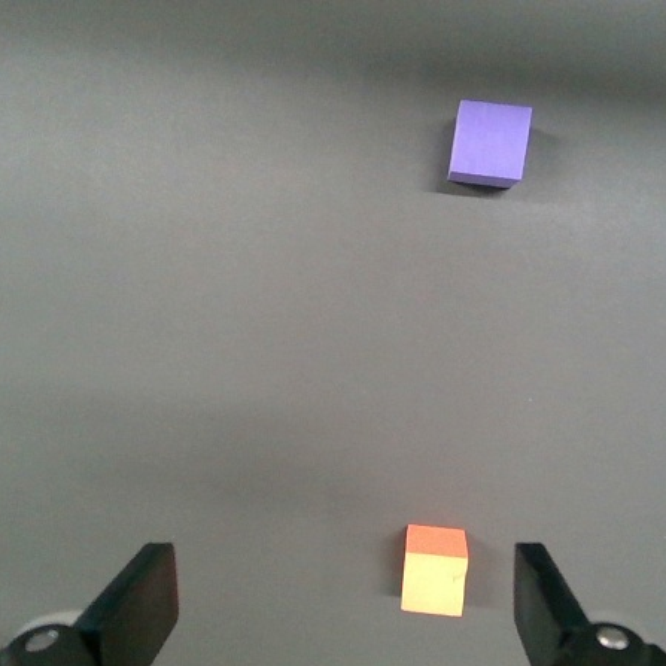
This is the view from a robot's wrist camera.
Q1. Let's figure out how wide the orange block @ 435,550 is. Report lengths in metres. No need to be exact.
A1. 0.06

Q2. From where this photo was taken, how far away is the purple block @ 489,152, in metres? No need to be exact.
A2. 0.49

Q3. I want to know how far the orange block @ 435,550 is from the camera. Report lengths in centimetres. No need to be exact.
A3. 56

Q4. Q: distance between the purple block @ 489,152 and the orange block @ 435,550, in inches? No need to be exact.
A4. 15

